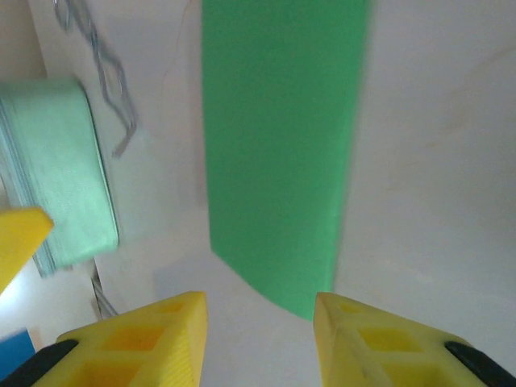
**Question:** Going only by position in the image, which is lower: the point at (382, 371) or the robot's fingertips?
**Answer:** The point at (382, 371)

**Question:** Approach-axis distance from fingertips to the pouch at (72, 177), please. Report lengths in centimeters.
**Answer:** 25.6

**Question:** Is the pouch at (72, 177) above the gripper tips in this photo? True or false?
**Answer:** True

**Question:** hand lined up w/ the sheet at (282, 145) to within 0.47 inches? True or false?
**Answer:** False

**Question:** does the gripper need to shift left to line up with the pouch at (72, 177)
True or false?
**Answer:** True

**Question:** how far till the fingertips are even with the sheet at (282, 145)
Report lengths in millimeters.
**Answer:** 80

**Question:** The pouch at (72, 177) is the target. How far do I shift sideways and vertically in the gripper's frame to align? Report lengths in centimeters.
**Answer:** left by 21.2 / down by 7.2

